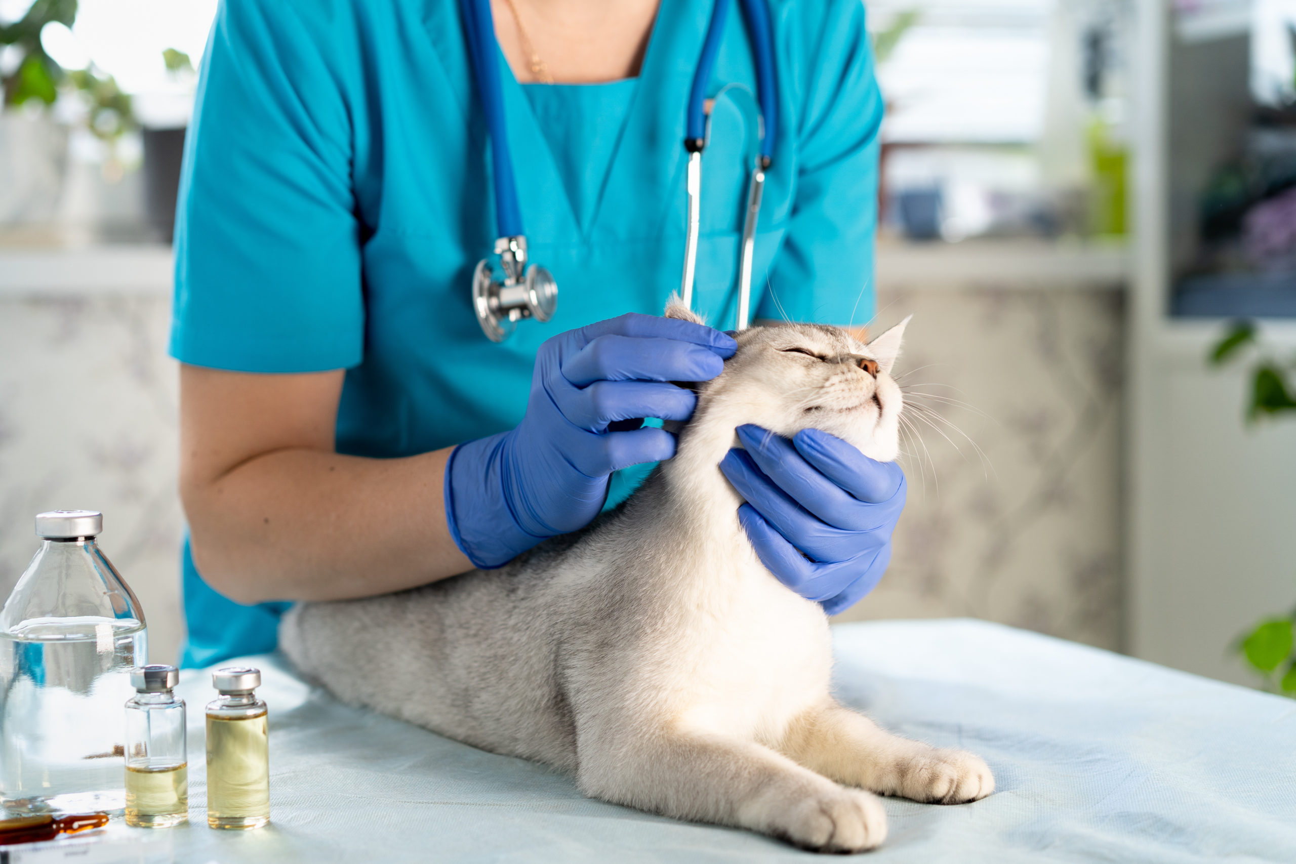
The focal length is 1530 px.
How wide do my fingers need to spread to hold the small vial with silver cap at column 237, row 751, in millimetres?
27
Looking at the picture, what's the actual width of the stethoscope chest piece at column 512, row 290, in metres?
0.048
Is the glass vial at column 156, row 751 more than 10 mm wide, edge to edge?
Yep.
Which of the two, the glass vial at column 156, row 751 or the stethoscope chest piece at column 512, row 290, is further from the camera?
stethoscope chest piece
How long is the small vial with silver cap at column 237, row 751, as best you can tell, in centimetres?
7.1
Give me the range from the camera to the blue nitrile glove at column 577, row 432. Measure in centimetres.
74.4
